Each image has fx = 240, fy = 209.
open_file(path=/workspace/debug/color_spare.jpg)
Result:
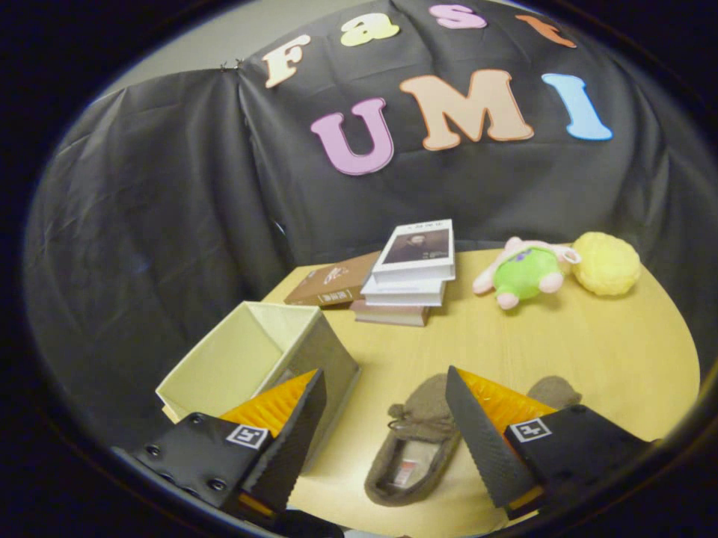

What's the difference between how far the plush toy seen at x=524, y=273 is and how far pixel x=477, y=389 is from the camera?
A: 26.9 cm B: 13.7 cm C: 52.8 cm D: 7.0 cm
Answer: A
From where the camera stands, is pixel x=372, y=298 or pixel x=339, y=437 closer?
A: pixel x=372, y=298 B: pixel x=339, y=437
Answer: B
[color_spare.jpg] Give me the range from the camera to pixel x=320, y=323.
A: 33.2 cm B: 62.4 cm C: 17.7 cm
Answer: A
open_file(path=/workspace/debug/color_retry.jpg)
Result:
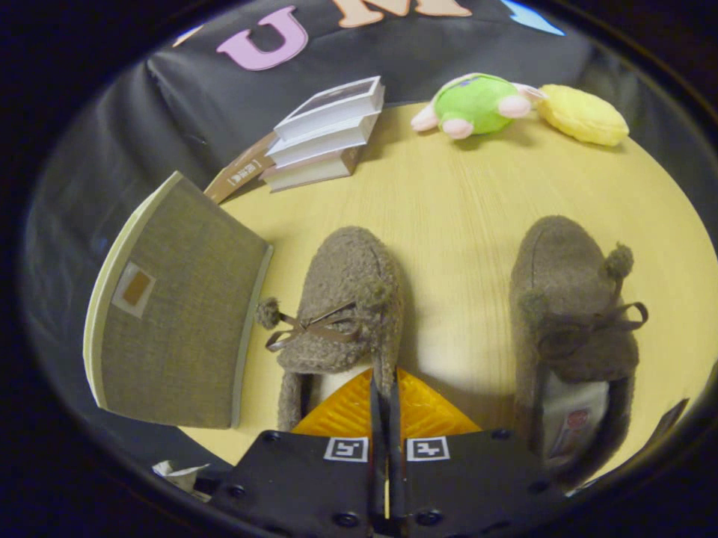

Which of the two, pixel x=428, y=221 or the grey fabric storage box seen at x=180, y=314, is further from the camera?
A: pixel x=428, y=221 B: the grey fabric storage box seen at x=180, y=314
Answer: A
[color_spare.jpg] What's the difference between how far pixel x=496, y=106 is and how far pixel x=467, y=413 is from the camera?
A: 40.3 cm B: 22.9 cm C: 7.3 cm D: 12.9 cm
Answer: A
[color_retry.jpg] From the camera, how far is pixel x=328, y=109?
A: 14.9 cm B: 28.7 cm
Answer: B
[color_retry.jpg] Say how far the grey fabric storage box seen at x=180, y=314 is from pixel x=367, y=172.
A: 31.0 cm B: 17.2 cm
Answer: A
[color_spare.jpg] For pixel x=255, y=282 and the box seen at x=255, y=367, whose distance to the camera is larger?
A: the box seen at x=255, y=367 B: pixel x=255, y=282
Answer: B
